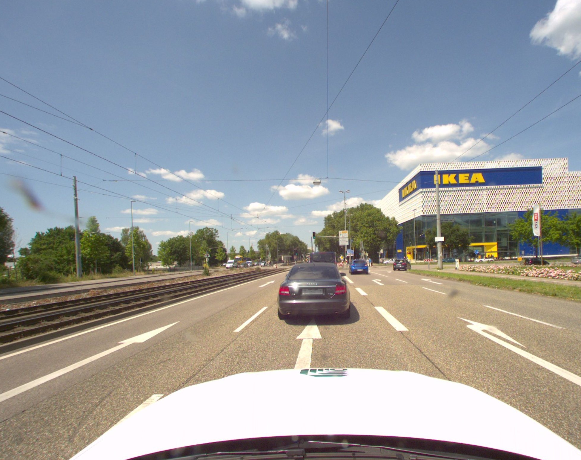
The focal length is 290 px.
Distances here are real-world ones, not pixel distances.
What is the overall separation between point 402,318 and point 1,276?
3894 cm

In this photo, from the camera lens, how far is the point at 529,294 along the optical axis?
10.4m

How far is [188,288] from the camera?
18.6 metres

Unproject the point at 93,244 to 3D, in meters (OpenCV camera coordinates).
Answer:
(-25.72, 2.13, 41.28)

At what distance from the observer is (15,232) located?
1158 inches

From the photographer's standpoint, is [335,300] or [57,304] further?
[57,304]

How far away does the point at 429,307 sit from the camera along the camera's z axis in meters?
8.06

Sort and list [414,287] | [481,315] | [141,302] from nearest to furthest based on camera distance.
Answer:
1. [481,315]
2. [141,302]
3. [414,287]

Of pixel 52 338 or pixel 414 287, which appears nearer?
pixel 52 338

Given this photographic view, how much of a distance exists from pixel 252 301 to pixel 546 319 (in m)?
8.81

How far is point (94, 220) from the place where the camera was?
41.9m

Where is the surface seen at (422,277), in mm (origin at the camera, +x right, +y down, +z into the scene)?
(10585, 3668, 21837)

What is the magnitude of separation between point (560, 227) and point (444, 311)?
9326 cm

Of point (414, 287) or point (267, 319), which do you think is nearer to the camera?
point (267, 319)

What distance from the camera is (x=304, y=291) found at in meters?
6.68

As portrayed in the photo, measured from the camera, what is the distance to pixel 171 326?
716 centimetres

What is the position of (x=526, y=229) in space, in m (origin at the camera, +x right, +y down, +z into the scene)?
(63.62, -0.29, 71.93)

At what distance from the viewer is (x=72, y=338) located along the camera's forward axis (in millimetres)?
6285

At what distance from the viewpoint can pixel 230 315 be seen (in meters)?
8.06

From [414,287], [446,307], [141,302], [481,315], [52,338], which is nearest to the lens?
[52,338]

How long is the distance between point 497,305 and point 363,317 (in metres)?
4.72

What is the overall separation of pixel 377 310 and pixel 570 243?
9738 cm

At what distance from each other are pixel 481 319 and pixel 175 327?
23.9ft
